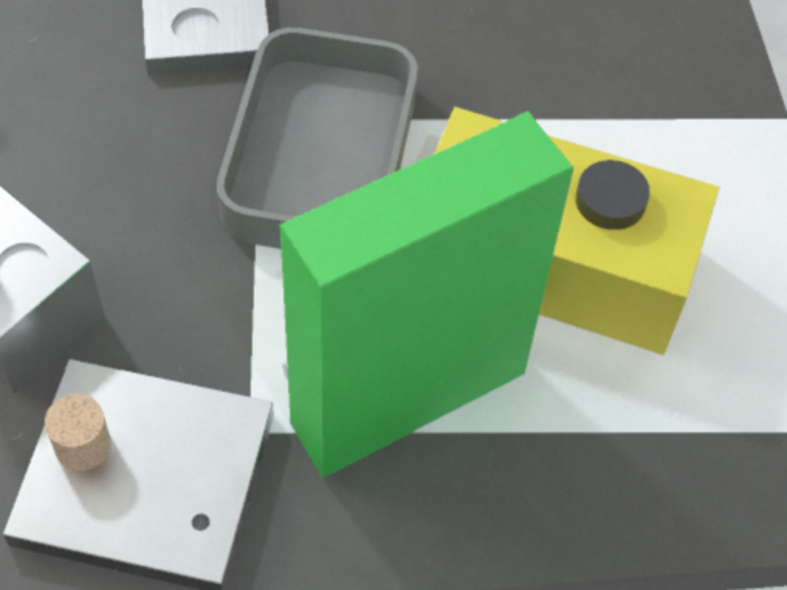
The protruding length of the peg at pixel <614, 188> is 0.012 m.
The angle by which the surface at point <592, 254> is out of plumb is 90 degrees.
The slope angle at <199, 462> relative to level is 0 degrees.
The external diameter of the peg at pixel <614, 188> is 0.039 m.
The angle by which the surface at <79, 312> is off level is 90 degrees.
